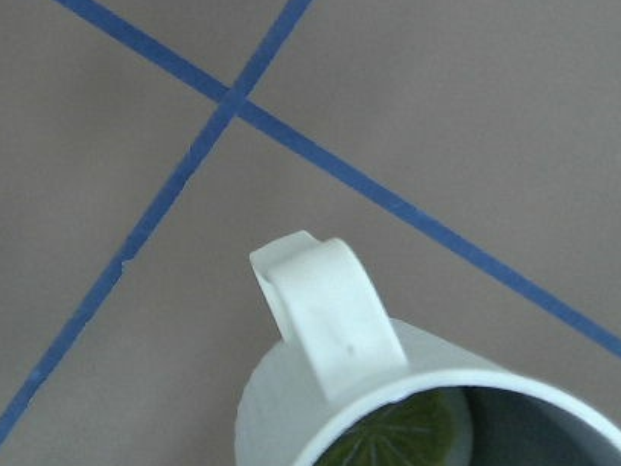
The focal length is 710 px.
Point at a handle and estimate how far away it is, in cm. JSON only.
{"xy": [320, 294], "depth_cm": 14.8}
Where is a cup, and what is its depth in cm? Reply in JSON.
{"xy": [550, 459], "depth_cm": 17.2}
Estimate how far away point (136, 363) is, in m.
0.392
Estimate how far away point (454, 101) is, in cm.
36.8
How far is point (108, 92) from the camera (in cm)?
34.2
